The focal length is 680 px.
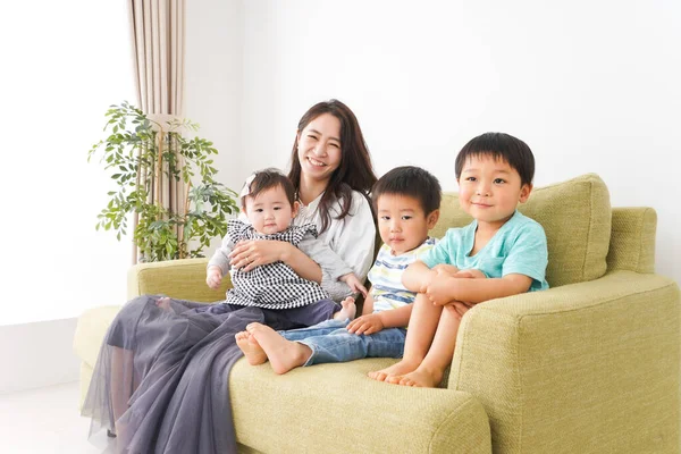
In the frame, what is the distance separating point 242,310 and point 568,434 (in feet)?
3.45

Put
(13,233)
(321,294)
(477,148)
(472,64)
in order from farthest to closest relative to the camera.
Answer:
(13,233) > (472,64) > (321,294) > (477,148)

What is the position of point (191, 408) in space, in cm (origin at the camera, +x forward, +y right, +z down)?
(172, -38, 46)

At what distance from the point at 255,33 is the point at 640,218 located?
2.85 m

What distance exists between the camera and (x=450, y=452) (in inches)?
50.6

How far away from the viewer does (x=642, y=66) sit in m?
2.29

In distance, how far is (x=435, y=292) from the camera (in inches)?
65.7

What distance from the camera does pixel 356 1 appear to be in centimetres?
341

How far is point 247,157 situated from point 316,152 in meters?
1.93

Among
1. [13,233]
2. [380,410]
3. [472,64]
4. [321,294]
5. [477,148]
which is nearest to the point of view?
[380,410]

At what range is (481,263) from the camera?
1797 mm

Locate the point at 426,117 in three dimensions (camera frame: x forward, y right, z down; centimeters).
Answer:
(305, 38, -49)

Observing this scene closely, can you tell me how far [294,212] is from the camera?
94.3 inches

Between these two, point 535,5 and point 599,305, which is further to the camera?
point 535,5

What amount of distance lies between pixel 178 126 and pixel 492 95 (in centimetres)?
185

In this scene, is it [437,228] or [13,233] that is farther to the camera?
[13,233]

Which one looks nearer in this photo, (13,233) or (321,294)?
(321,294)

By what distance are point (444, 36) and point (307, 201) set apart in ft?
3.29

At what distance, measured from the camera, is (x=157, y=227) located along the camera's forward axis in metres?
3.26

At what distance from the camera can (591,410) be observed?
1561mm

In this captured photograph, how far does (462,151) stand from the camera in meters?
1.88

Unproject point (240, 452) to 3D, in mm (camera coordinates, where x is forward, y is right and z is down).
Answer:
(1771, -260, 584)

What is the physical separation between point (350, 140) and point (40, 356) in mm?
1970
